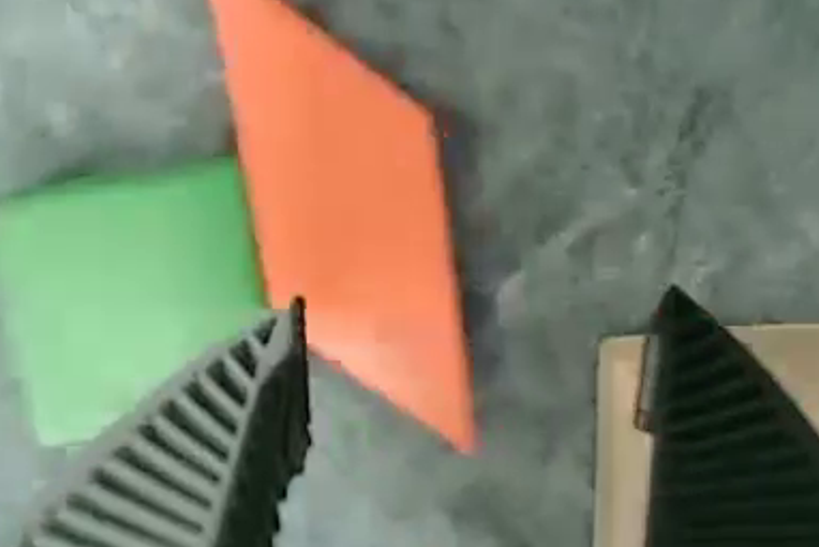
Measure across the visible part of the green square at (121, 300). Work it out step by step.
True size ≈ 3.6 cm
Endpoints: (3, 330), (255, 268)
Size in pixels = √((255 − 3)² + (330 − 268)²) = 260 px
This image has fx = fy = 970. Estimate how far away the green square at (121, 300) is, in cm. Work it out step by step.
Distance = focal length × true size / size in pixels = 970 × 3.6 / 260 = 13.4 cm
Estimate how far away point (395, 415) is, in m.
0.148
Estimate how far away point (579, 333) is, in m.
0.146
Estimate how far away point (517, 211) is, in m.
0.141
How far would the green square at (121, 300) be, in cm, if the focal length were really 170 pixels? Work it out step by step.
Distance = focal length × true size / size in pixels = 170 × 3.6 / 260 = 2.4 cm
